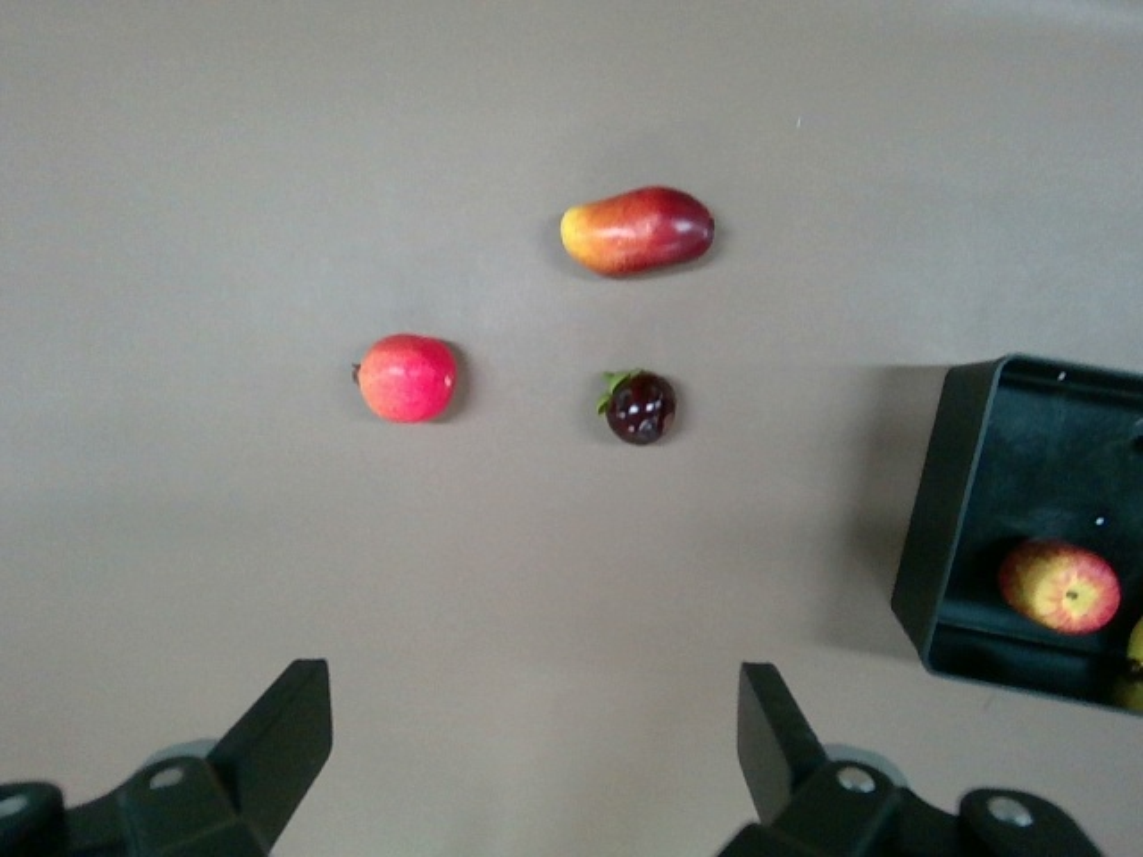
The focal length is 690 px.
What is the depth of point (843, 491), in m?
0.60
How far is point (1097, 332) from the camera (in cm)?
56.5
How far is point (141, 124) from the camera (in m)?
0.62
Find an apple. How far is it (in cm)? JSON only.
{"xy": [1058, 584], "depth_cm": 52.6}
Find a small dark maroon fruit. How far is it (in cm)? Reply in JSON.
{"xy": [636, 406], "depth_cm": 55.8}
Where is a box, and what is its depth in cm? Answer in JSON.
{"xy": [1033, 456], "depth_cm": 58.0}
